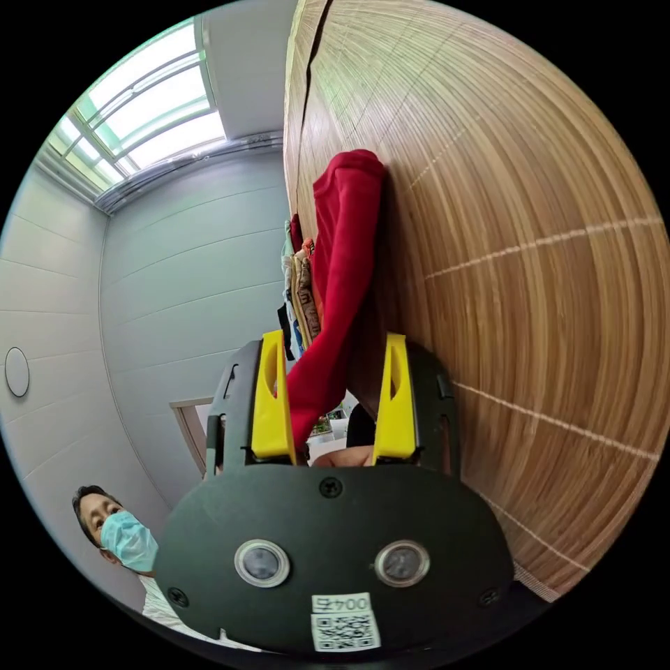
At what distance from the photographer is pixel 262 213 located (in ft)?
5.959

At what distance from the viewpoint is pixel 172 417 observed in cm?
182.9

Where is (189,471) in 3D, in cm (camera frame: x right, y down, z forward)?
(-212.5, 191.1, 191.9)

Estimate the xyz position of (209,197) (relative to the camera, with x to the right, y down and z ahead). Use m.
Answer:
(-1.553, -1.720, 1.680)

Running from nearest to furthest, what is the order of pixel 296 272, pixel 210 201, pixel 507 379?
1. pixel 507 379
2. pixel 296 272
3. pixel 210 201

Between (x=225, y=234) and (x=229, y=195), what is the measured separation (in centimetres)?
54.5

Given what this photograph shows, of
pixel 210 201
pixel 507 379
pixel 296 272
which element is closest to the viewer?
pixel 507 379

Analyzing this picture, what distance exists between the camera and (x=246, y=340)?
1929mm

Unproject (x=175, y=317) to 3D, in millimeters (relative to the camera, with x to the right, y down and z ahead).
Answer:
(-1825, -236, 1749)

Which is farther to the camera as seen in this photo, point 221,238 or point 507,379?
point 221,238

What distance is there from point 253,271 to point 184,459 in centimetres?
270.4

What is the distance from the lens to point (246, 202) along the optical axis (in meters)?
1.772

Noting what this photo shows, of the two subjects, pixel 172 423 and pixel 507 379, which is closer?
pixel 507 379

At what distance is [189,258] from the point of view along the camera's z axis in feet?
5.657

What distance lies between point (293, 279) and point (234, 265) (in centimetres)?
167.2

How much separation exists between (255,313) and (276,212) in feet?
3.794

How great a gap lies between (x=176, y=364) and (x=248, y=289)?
1.235m

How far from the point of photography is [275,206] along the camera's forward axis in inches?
71.99

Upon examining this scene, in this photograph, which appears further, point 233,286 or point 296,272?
point 233,286

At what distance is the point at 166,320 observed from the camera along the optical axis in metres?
1.726

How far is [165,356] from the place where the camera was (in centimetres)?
175.7

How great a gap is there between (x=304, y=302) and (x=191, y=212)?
2.424 meters

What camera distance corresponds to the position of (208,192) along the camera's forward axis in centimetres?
167.0
